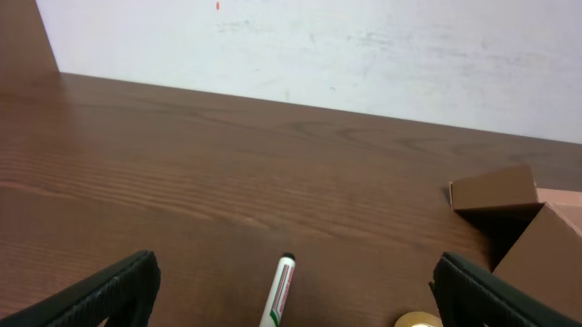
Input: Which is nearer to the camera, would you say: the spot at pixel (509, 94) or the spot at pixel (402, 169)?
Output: The spot at pixel (402, 169)
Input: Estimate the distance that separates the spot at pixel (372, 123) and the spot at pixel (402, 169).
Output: About 15.3 centimeters
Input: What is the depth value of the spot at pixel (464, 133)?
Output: About 58.2 centimeters
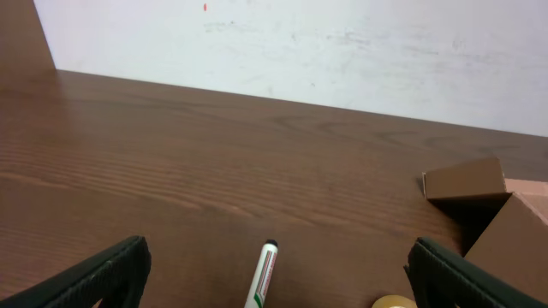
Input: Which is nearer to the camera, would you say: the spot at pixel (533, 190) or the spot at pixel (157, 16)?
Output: The spot at pixel (533, 190)
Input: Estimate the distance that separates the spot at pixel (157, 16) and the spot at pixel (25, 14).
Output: About 27.4 centimeters
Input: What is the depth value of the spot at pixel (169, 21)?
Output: About 55.8 centimeters
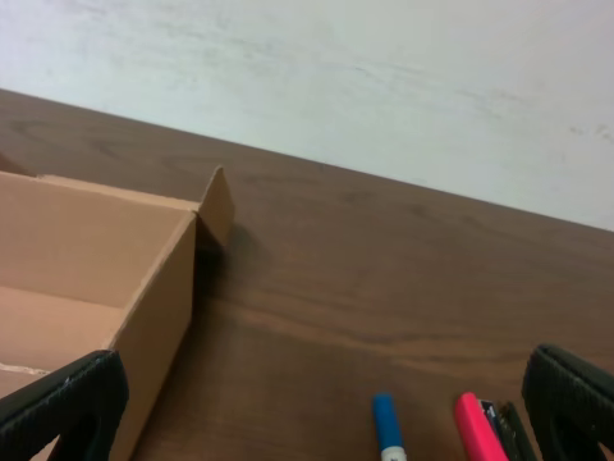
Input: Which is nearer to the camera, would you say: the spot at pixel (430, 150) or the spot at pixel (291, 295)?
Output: The spot at pixel (291, 295)
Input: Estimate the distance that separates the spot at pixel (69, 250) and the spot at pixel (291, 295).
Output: About 17.4 centimeters
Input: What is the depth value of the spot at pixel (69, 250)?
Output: About 29.6 centimeters
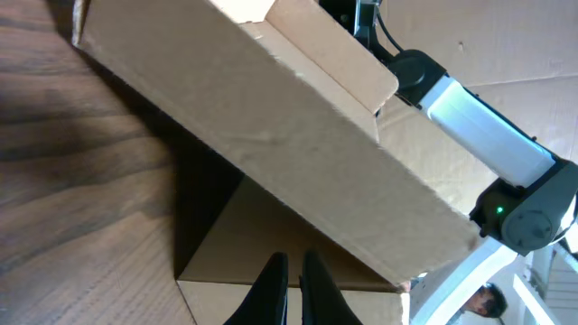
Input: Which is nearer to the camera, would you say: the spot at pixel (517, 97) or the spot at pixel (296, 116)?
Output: The spot at pixel (296, 116)
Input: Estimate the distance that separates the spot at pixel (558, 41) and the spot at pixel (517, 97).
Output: About 15.6 centimeters
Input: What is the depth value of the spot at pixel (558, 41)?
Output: About 75.2 centimeters
